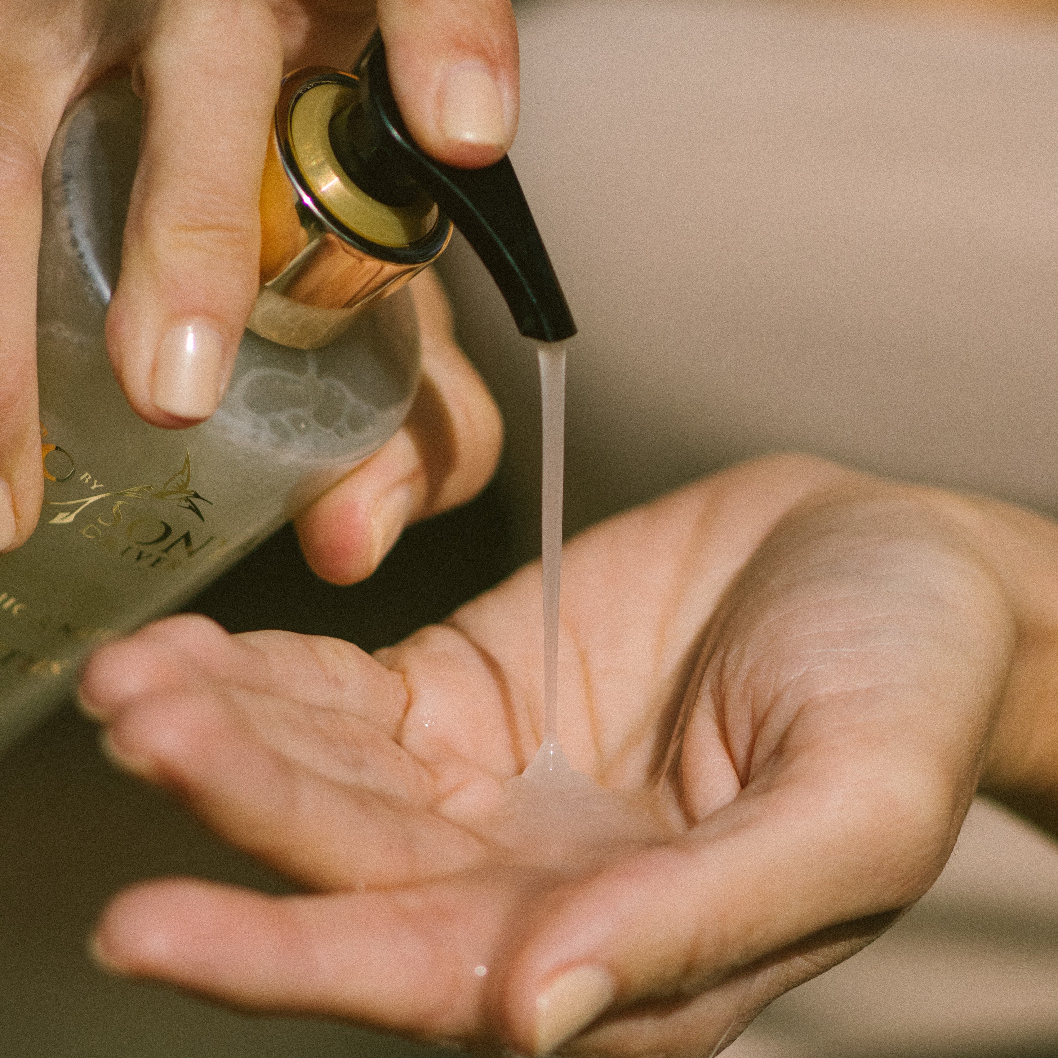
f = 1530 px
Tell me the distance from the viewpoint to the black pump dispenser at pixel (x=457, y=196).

19.1 cm

